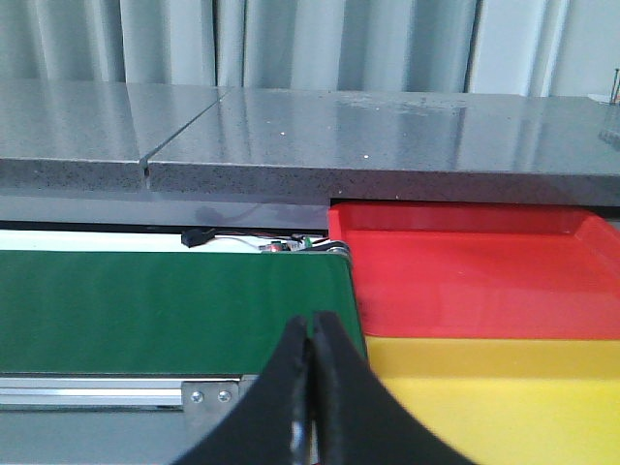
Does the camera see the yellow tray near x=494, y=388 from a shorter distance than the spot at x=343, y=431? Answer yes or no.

no

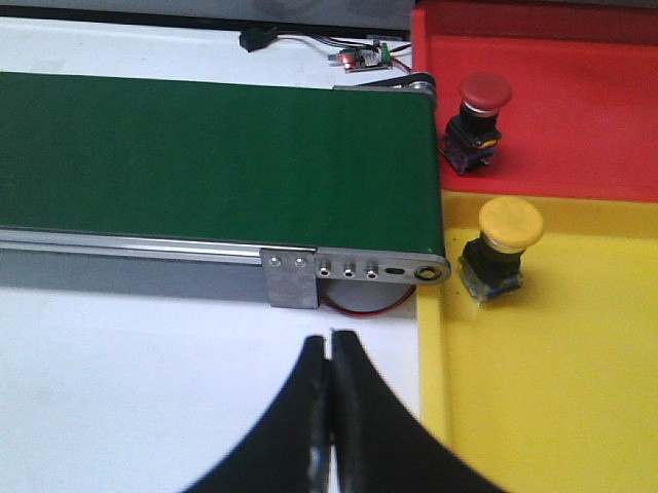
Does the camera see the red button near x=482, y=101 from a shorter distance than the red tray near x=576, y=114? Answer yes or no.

yes

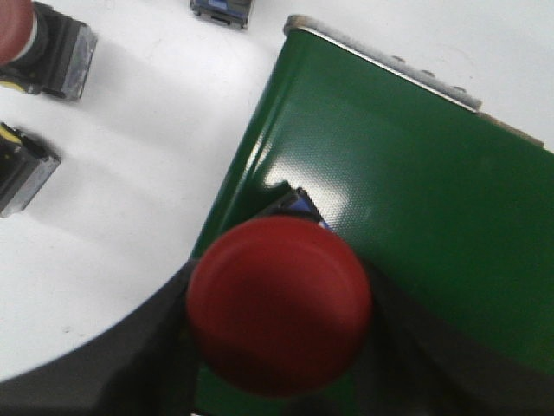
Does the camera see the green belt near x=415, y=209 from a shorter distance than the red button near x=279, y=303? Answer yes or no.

no

